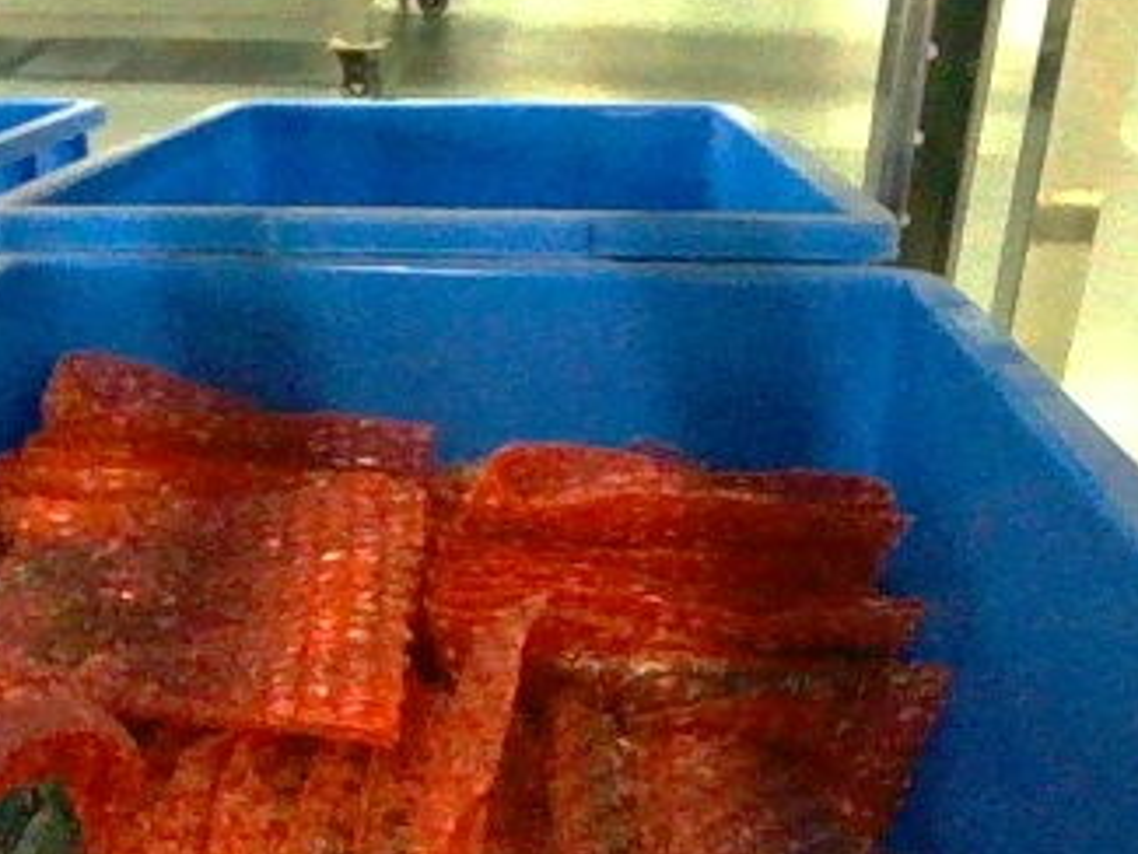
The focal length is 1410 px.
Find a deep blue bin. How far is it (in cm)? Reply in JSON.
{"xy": [621, 180], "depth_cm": 94.3}
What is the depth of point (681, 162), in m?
0.941
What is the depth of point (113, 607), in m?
0.408
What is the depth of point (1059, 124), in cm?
73.6
